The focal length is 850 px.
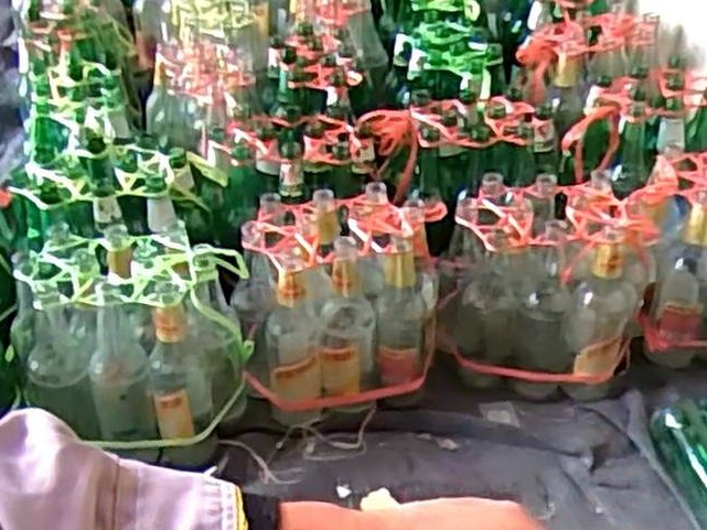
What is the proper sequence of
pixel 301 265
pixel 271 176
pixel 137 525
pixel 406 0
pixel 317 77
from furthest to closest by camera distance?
pixel 406 0, pixel 317 77, pixel 271 176, pixel 301 265, pixel 137 525

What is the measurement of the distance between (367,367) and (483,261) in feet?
0.717

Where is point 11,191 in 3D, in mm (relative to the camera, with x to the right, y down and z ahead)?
(-450, -97, 1119)

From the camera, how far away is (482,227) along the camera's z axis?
1.083 m

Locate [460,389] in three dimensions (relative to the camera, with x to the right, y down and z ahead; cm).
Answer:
(15.4, 17.9, 122.4)

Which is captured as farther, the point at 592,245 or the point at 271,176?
the point at 271,176

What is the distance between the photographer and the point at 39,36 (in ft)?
4.907

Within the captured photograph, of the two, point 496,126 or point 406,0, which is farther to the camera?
point 406,0

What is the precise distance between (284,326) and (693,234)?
545 millimetres

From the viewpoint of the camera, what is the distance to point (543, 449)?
3.619 ft

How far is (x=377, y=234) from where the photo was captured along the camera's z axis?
1097mm

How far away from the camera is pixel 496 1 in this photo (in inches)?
68.21

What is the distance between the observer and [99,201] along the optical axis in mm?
1114

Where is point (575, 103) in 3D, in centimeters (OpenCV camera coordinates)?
(37.9, -27.7, 147.3)

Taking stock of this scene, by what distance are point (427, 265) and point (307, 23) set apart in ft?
2.111

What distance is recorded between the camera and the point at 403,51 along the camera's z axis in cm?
152.1

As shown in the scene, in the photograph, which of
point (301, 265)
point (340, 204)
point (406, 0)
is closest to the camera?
point (301, 265)

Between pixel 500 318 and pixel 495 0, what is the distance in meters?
0.865

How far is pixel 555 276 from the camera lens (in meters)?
1.133

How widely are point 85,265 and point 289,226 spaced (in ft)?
0.836

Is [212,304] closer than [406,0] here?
Yes

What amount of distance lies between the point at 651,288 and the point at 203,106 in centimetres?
74.1

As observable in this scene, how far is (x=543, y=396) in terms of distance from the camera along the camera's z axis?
117.7cm
